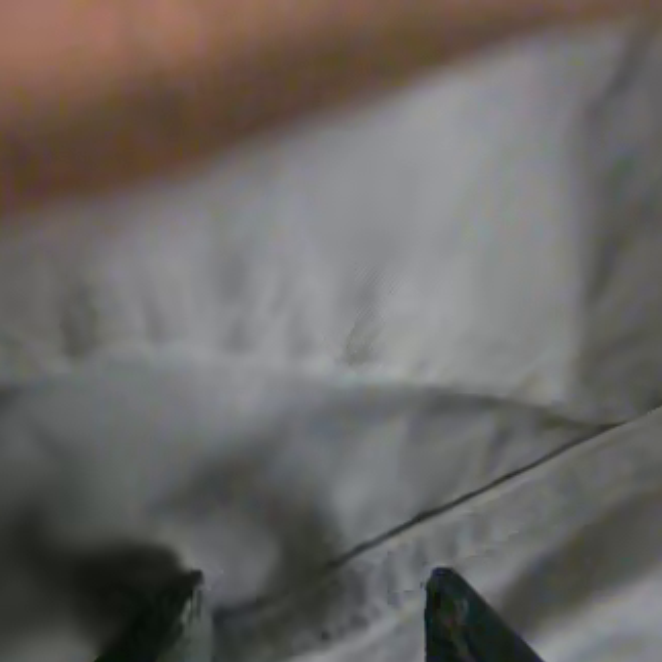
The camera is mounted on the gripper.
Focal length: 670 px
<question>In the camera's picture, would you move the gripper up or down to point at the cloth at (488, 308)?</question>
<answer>Up.</answer>
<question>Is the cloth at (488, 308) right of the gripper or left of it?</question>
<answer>Right.</answer>
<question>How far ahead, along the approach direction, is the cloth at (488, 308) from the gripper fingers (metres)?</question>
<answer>Around 0.070 metres.</answer>
